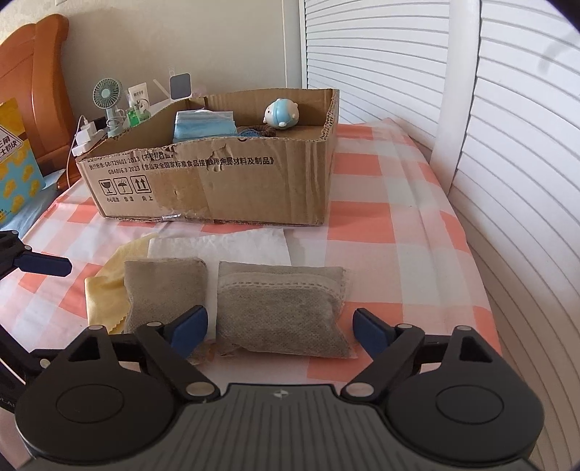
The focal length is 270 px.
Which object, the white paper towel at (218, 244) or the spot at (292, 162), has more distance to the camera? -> The white paper towel at (218, 244)
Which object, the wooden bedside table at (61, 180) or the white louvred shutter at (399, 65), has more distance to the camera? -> The wooden bedside table
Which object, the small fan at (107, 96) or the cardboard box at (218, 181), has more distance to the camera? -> The small fan
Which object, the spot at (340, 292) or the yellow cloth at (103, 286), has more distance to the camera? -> The yellow cloth at (103, 286)
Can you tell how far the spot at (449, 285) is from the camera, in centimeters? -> 16.7 cm
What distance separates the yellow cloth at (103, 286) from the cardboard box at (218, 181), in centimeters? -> 12.5 cm
